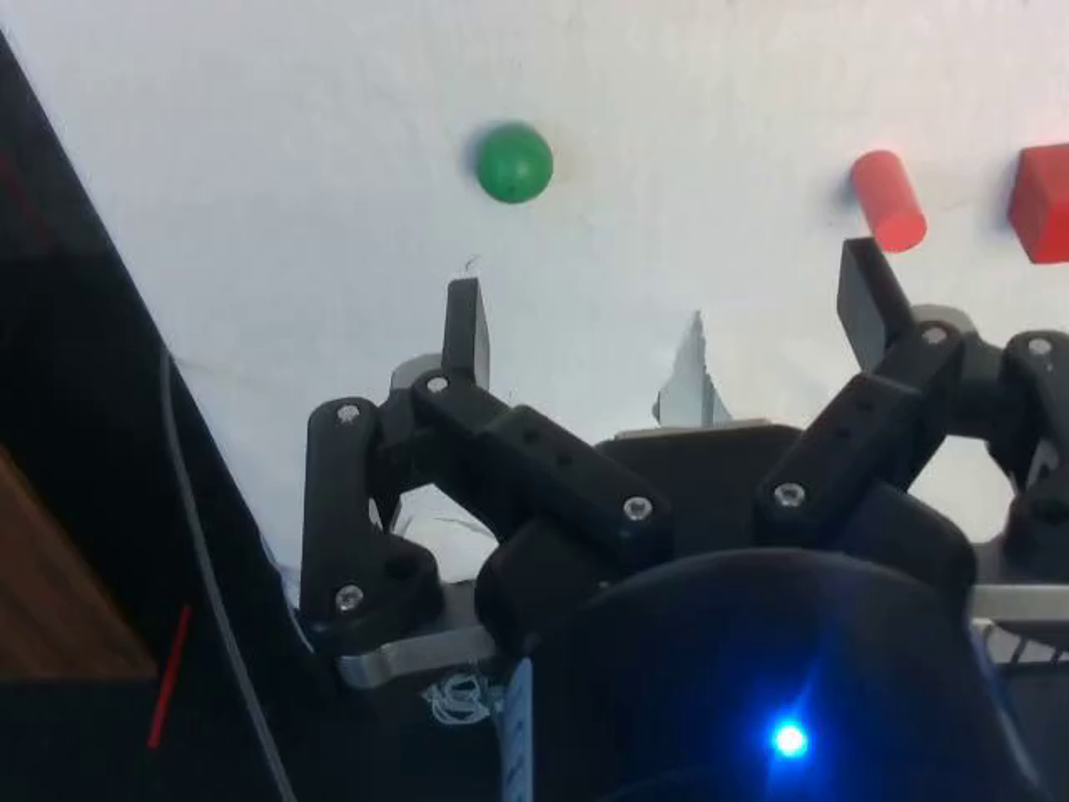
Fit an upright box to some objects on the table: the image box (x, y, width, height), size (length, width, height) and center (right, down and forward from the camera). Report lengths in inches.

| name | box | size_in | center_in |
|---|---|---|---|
| red cylinder | [852, 150, 75, 102] | [1.2, 1.1, 2.3] | [7.9, -4.5, 22.9] |
| green ball | [478, 124, 75, 80] | [1.6, 1.3, 1.6] | [-0.5, -5.5, 22.7] |

